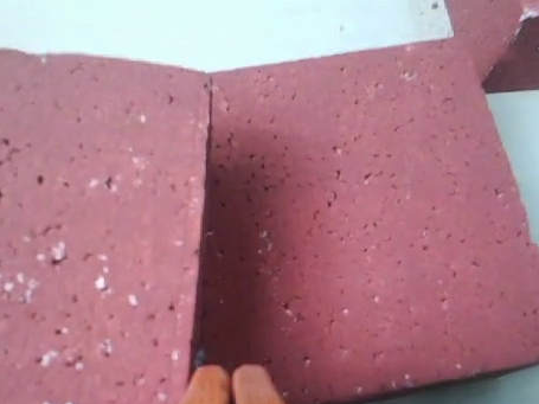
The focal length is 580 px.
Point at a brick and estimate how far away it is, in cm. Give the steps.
Position in the image: (372, 269)
Edges: (324, 59), (396, 393)
Apparent span = √((396 − 324)² + (393 − 59)²) = 342 px
Real span ≈ 11.8 cm
Distance from the camera = focal length × real span ÷ apparent span = 580 × 11.8 ÷ 342 = 20.0 cm
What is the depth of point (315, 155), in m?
0.197
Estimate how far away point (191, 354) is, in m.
0.128
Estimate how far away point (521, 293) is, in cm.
18.5
